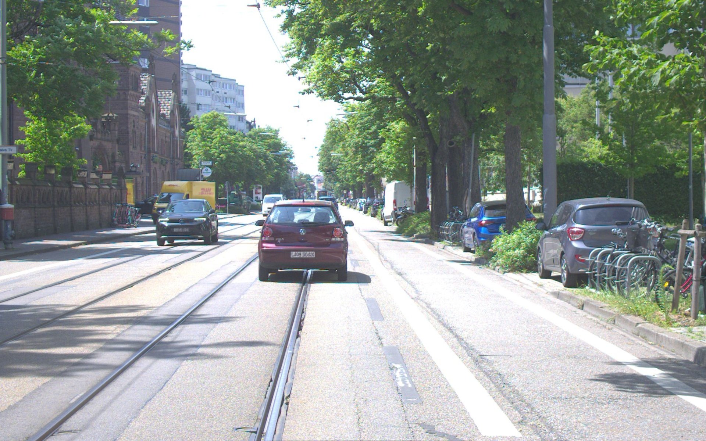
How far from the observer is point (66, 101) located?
2065 inches

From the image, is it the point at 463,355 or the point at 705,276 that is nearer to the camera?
the point at 463,355

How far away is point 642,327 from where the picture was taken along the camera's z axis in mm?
14842

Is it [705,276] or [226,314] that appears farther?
[226,314]

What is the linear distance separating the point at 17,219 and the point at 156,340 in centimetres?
3181

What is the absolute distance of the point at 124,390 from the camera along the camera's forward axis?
399 inches

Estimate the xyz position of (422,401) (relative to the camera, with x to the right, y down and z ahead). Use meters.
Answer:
(0.55, 1.40, 9.57)

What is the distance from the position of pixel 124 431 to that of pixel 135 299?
10.8 metres

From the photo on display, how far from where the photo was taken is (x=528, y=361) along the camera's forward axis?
38.8 ft

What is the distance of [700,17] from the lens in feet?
49.2

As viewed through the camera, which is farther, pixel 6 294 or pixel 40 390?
pixel 6 294

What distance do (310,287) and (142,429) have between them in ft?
40.4

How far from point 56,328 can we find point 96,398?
5.31 meters

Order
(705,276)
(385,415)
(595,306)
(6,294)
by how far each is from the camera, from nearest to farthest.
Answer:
(385,415), (705,276), (595,306), (6,294)

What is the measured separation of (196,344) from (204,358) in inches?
48.5

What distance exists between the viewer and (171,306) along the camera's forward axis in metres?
17.5

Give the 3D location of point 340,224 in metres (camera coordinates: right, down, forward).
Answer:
(-0.18, 0.15, 21.90)

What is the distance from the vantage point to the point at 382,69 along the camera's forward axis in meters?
52.1

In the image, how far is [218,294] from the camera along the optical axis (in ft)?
65.3

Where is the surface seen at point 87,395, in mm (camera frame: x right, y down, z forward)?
(-2081, 1414, 9973)

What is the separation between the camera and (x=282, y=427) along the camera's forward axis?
8.35 m

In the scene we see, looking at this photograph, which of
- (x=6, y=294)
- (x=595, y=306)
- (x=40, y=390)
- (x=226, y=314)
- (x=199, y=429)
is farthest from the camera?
(x=6, y=294)

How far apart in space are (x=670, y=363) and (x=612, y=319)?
4170mm
